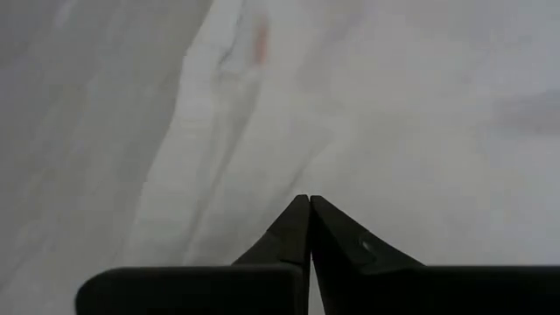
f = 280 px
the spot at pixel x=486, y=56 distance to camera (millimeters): 198
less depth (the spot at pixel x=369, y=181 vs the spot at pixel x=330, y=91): spot at pixel x=369, y=181
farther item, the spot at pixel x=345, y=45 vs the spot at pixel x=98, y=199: spot at pixel x=345, y=45
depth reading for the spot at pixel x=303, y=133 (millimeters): 170
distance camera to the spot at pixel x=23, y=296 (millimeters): 130
